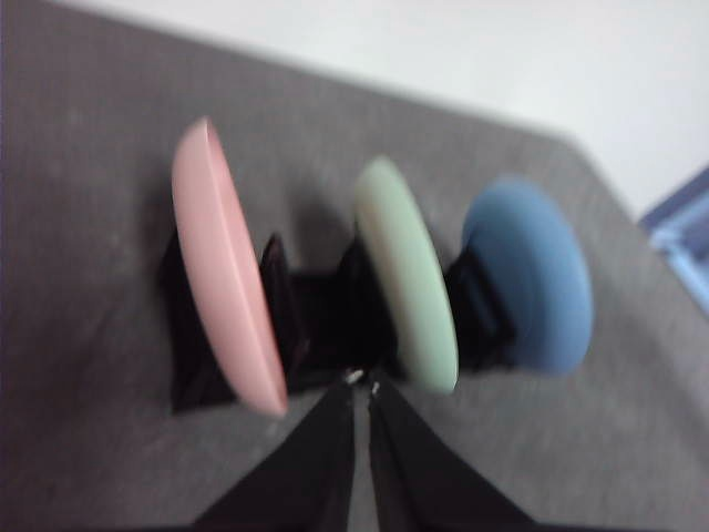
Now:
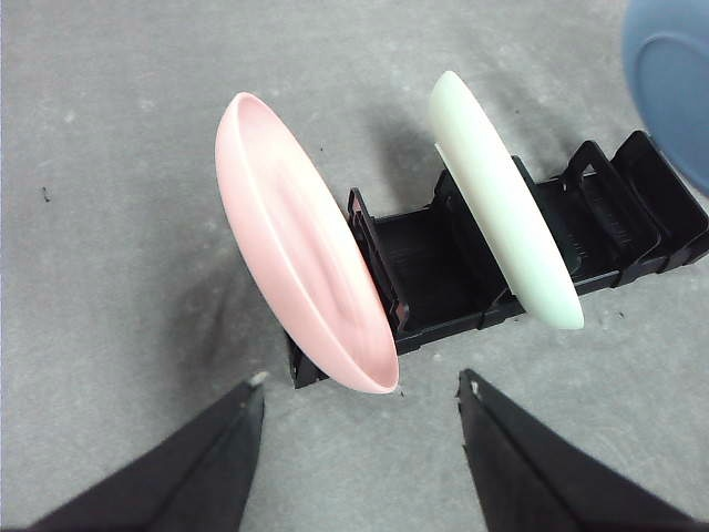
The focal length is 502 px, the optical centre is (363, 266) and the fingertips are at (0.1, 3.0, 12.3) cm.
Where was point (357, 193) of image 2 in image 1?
[278, 239]
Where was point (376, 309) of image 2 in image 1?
[272, 347]
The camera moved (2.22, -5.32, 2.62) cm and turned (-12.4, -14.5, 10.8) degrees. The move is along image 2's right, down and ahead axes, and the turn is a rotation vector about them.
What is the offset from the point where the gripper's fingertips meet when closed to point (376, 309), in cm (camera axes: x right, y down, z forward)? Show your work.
Same point in image 1: (272, 347)
Lens distortion: small
Without the rotation = (272, 347) rotated by (12.4, 14.5, -10.8) degrees = (406, 241)
Shift in y = 241 - 309 = -68 px
Pixels from centre = 241 - 266 = -25 px
Depth = (focal length * move down - pixels from centre * move ahead) / shift = (502 * (-5.32) - (-25) * 2.62) / (-68) = (-2670.64 - (-65.5)) / (-68) = -2605.14 / (-68) = 38.3 cm
Right of the camera = (x - centre x) * depth / focal length = (376 - 363) * 38.3 / 502 = 1.0 cm
Down from the camera = (y - centre y) * depth / focal length = (309 - 266) * 38.3 / 502 = 3.3 cm
From the fingertips = (right, down, depth) - fingertips = (1.0, 3.3, 38.3) - (0.1, 3.0, 12.3) = (0.9, 0.3, 26.0) cm
Between the fingers? no
